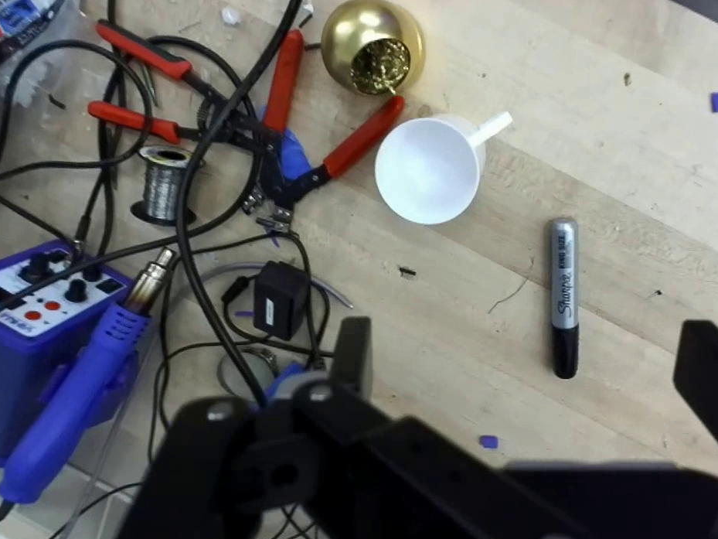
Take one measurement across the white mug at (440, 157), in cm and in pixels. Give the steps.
Physical size: about 6.8 cm
Opposite edges: (390, 132), (480, 177)
Apparent size = sqrt((480 - 390)^2 + (177 - 132)^2) = 101 px
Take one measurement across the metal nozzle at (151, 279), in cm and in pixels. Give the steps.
Physical size: about 6.1 cm
Opposite edges: (133, 312), (169, 249)
Apparent size = sqrt((169 - 133)^2 + (312 - 249)^2) = 73 px
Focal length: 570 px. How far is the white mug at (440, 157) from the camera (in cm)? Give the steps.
Distance from the camera = focal length * physical size / apparent size = 570 * 6.8 / 101 = 38.4 cm
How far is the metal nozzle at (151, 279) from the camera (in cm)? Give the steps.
Distance from the camera = focal length * physical size / apparent size = 570 * 6.1 / 73 = 47.6 cm
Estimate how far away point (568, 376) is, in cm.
48.8
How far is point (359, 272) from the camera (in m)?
0.52
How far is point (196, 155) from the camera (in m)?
0.45
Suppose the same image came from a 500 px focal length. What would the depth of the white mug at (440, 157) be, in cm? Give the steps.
Distance from the camera = focal length * physical size / apparent size = 500 * 6.8 / 101 = 33.7 cm
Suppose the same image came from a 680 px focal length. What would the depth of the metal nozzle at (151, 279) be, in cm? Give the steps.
Distance from the camera = focal length * physical size / apparent size = 680 * 6.1 / 73 = 56.8 cm
